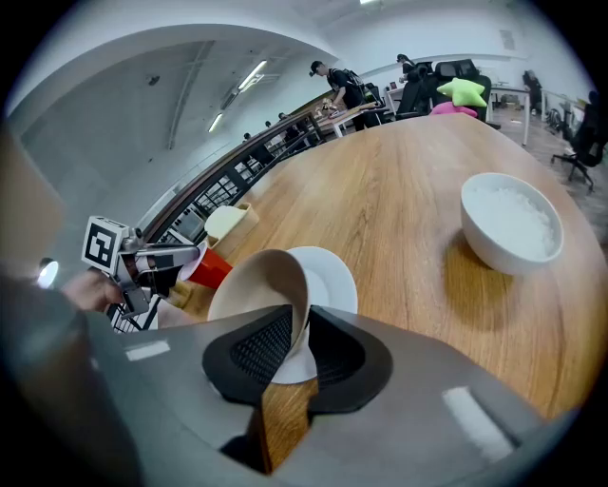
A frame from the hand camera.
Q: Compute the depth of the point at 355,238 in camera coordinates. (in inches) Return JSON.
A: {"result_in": 7}
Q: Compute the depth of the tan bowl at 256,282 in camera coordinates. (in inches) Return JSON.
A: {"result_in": 6}
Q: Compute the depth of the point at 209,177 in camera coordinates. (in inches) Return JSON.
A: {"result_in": 26}
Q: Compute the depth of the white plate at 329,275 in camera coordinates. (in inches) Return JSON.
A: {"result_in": 6}
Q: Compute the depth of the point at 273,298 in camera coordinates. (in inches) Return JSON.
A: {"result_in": 5}
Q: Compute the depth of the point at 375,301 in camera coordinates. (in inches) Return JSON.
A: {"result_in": 5}
